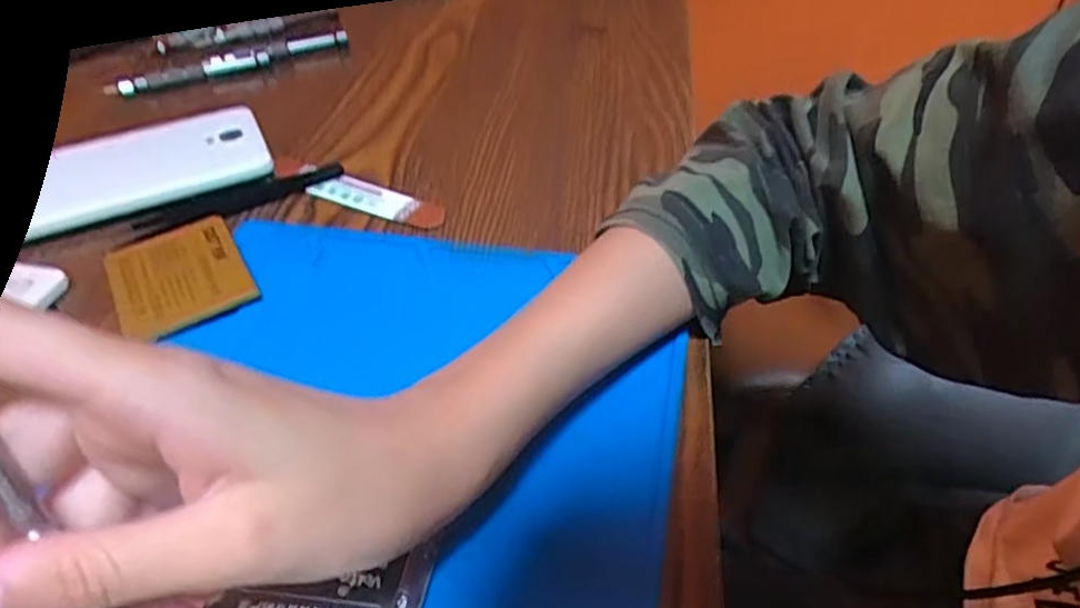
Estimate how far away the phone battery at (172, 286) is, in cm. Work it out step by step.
Endpoints: (113, 306), (243, 258)
Physical size ≈ 6.4 cm
Size in pixels = sqrt((243 - 113)^2 + (306 - 258)^2) = 139 px
Focal length ≈ 710 px
Distance from the camera = focal length * physical size / size in pixels = 710 * 6.4 / 139 = 32.7 cm
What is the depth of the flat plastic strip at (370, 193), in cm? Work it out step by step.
Endpoints: (277, 166), (444, 219)
Physical size ≈ 9.5 cm
Size in pixels = sqrt((444 - 277)^2 + (219 - 166)^2) = 175 px
Distance from the camera = focal length * physical size / size in pixels = 710 * 9.5 / 175 = 38.5 cm
